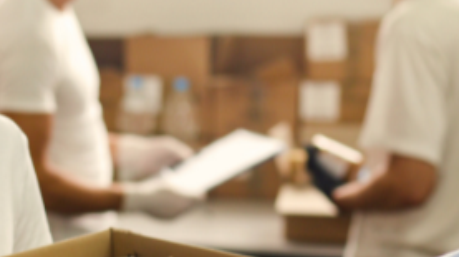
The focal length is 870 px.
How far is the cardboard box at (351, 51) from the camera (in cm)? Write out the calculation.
Opposite edges: (305, 50), (375, 50)
True span ≈ 30.5 cm
Span in pixels = 375 - 305 = 70 px
Distance = focal length × true span / span in pixels = 870 × 30.5 / 70 = 379.1 cm
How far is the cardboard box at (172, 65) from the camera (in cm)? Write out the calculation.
Opposite edges: (125, 64), (210, 64)
True span ≈ 37.5 cm
Span in pixels = 210 - 125 = 85 px
Distance = focal length × true span / span in pixels = 870 × 37.5 / 85 = 383.8 cm
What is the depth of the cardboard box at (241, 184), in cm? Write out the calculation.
Opposite edges: (208, 197), (275, 163)
True span ≈ 34.6 cm
Span in pixels = √((275 - 208)² + (197 - 163)²) = 75 px
Distance = focal length × true span / span in pixels = 870 × 34.6 / 75 = 401.4 cm
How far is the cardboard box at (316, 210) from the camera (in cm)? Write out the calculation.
Opposite edges: (280, 214), (348, 215)
True span ≈ 25.4 cm
Span in pixels = √((348 - 280)² + (215 - 214)²) = 68 px
Distance = focal length × true span / span in pixels = 870 × 25.4 / 68 = 325.0 cm
